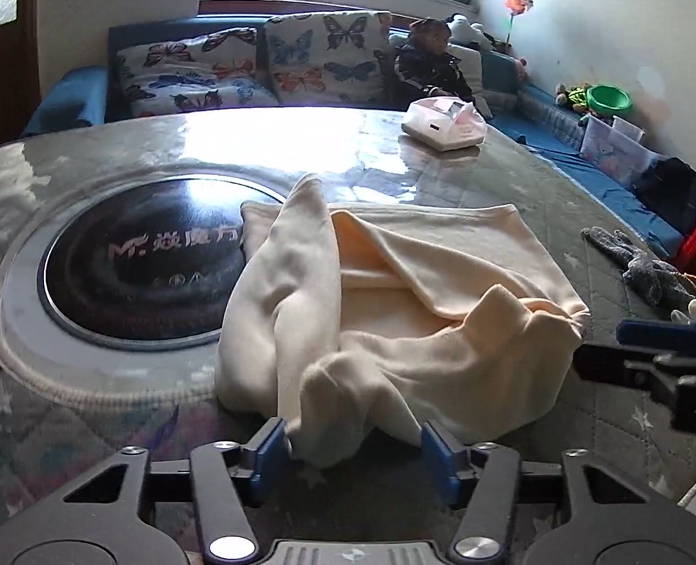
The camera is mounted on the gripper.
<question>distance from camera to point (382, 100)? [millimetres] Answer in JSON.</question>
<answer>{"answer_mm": 1878}</answer>
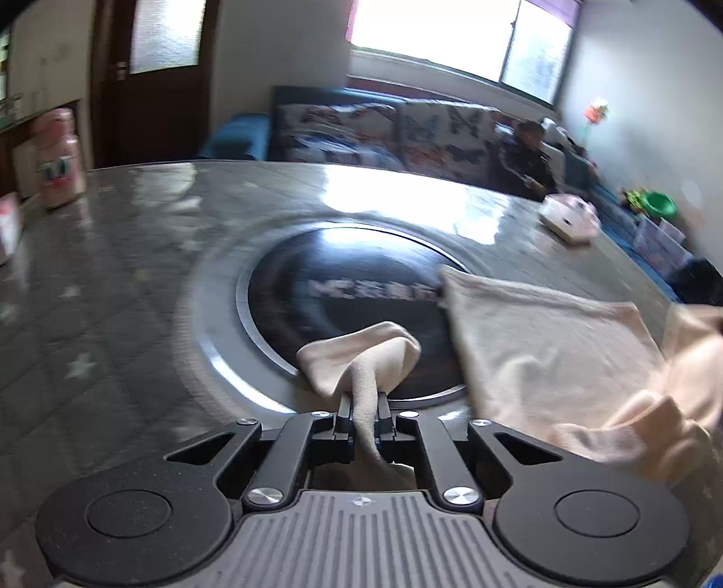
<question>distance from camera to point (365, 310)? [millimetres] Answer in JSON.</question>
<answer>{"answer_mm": 274}</answer>
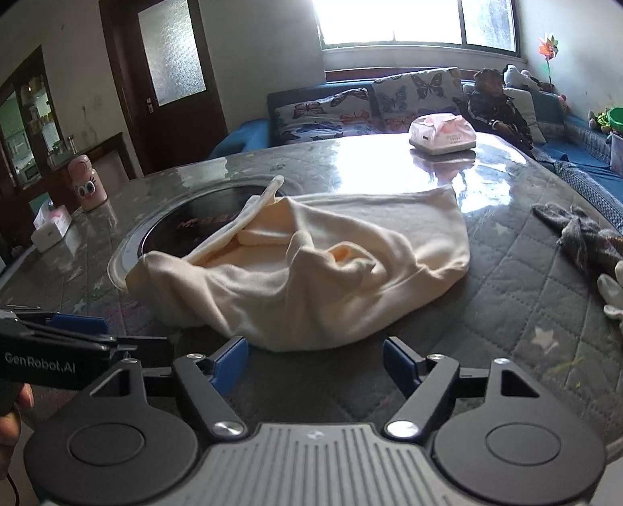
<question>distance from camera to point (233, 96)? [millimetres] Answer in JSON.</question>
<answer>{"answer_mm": 1893}</answer>
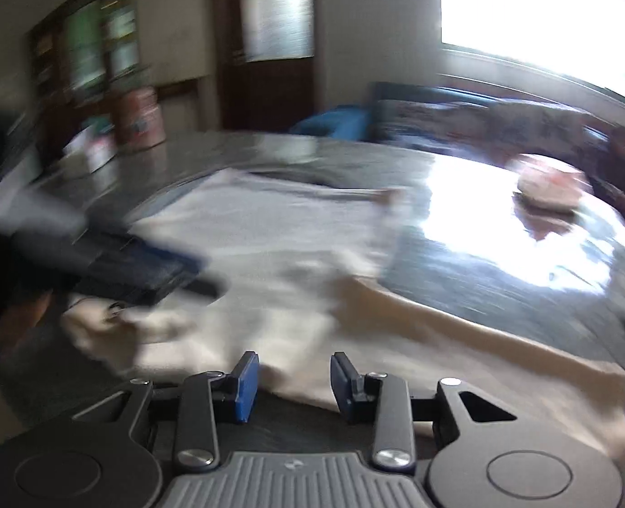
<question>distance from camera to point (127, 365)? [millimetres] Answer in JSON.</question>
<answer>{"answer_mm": 178}</answer>
